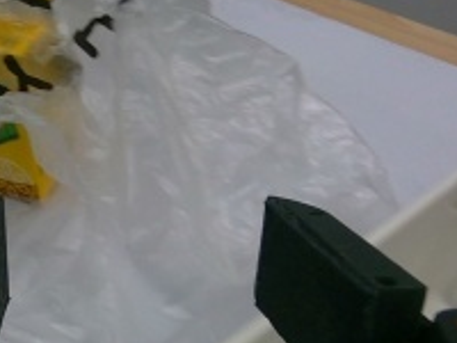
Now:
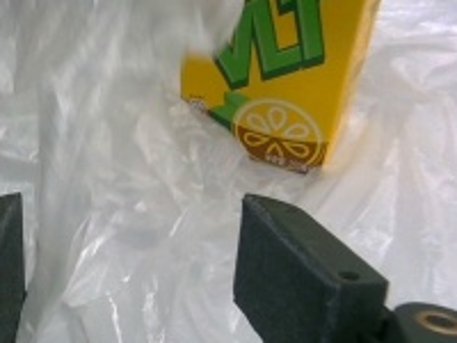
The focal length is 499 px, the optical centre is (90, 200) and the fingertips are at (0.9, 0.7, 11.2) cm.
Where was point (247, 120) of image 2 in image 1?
out of view
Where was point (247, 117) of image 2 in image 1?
out of view
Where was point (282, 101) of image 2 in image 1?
[6, 159]
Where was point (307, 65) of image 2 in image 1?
[12, 139]
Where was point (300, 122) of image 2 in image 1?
[19, 172]
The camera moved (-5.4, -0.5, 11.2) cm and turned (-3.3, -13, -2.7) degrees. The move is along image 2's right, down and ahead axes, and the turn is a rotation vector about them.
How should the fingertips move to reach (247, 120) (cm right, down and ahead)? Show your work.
Same point in image 1: out of view, so can't triangulate
Estimated depth ≈ 20.4 cm
Right of the camera = (x − centre x) × depth ÷ focal length = (247 − 90) × 20.4 ÷ 499 = 6.4 cm
Down from the camera = (y − centre y) × depth ÷ focal length = (120 − 200) × 20.4 ÷ 499 = -3.3 cm
From the fingertips = (right, down, depth) − fingertips = (6.4, -3.3, 20.4) − (0.9, 0.7, 11.2) = (5.5, -4.0, 9.2) cm
Between the fingers? no
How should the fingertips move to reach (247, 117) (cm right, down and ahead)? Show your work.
Same point in image 1: out of view, so can't triangulate
Estimated depth ≈ 20.3 cm
Right of the camera = (x − centre x) × depth ÷ focal length = (247 − 90) × 20.3 ÷ 499 = 6.4 cm
Down from the camera = (y − centre y) × depth ÷ focal length = (117 − 200) × 20.3 ÷ 499 = -3.4 cm
From the fingertips = (right, down, depth) − fingertips = (6.4, -3.4, 20.3) − (0.9, 0.7, 11.2) = (5.5, -4.1, 9.1) cm
Between the fingers? no
